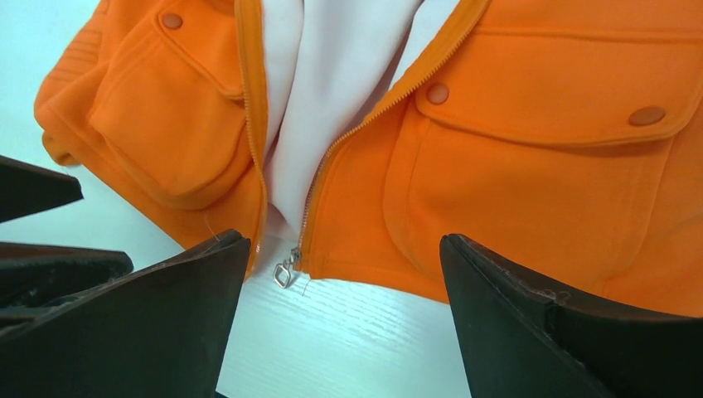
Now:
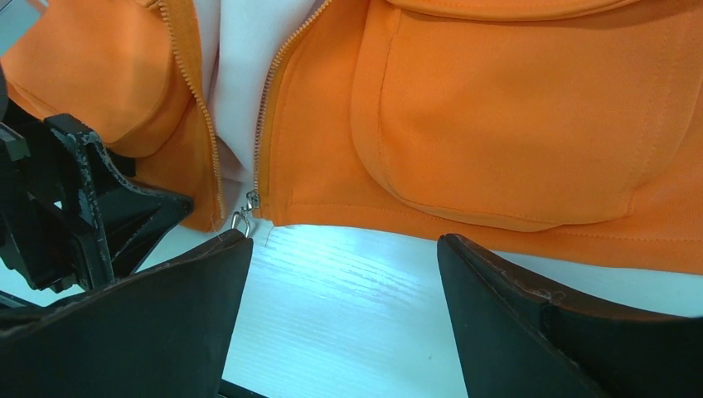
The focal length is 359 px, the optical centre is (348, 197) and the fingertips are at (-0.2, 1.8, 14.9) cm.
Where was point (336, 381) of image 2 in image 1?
out of view
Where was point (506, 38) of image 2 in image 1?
[511, 153]
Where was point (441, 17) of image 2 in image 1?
[461, 130]
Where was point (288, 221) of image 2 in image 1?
[323, 276]
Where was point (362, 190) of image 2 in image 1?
[388, 257]
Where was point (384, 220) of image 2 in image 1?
[404, 283]
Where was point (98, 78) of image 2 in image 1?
[174, 143]
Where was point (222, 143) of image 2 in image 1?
[274, 208]
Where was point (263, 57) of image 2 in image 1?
[319, 146]
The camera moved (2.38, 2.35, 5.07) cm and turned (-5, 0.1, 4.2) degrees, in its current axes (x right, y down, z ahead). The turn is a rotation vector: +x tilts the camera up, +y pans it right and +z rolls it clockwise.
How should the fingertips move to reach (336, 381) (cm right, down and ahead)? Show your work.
Match in image 1: out of view, so can't triangulate
Depth ≈ 25.0 cm
Right of the camera ≈ -0.8 cm
Down from the camera ≈ 13.0 cm
From the fingertips = (right, down, depth) - fingertips = (-0.8, 13.0, 25.0) - (-0.2, 1.8, 14.9) = (-0.6, 11.2, 10.1) cm
Would closing now pinch that exact spot? no
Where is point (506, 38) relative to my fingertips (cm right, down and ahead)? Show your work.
Match in image 1: (511, 153)
Lens distortion: small
Without the rotation = (511, 153) rotated by (5, -0.1, -4.2) degrees = (508, 109)
Shift in y = 109 - 38 = 71 px
Pixels from centre = 109 - 197 = -88 px
Depth = (focal length × move down - pixels from centre × move ahead) / shift = (359 × 2.35 - (-88) × 5.07) / 71 = (843.65 - (-446.16)) / 71 = 1289.81 / 71 = 18.2 cm
Right of the camera = (x - centre x) × depth / focal length = (506 - 348) × 18.2 / 359 = 8.0 cm
Down from the camera = (y - centre y) × depth / focal length = (38 - 197) × 18.2 / 359 = -8.1 cm
From the fingertips = (right, down, depth) - fingertips = (8.0, -8.1, 18.2) - (-0.2, 1.8, 14.9) = (8.2, -9.9, 3.3) cm
Would closing now pinch that exact spot? no
